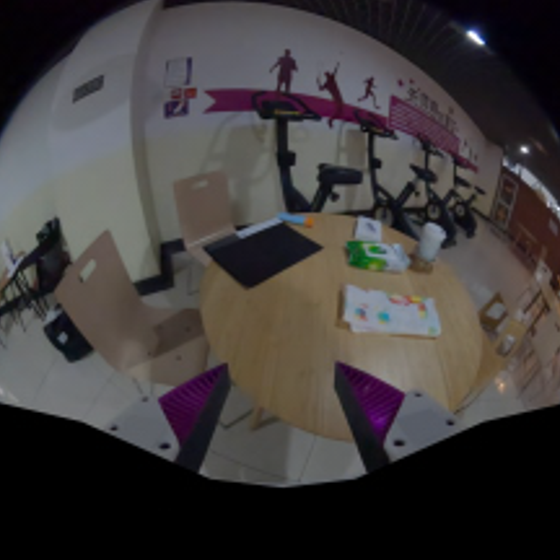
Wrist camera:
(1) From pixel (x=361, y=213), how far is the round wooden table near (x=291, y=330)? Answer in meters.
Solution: 2.870 meters
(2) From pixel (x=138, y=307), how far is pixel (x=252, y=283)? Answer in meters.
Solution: 0.662 meters
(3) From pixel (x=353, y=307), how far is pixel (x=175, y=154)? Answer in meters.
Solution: 1.883 meters
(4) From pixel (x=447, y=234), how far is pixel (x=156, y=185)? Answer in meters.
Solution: 3.677 meters
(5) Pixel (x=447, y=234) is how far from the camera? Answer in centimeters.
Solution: 261.9 centimeters
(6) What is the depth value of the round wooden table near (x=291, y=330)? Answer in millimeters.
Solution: 493 millimeters
